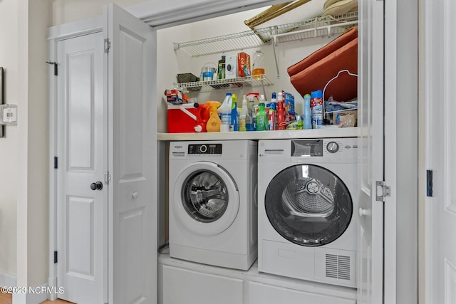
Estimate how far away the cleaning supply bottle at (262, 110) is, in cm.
208.8
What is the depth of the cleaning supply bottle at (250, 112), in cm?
223.8
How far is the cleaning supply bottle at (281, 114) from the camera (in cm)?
206.2
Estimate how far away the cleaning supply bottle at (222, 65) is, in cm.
250.4
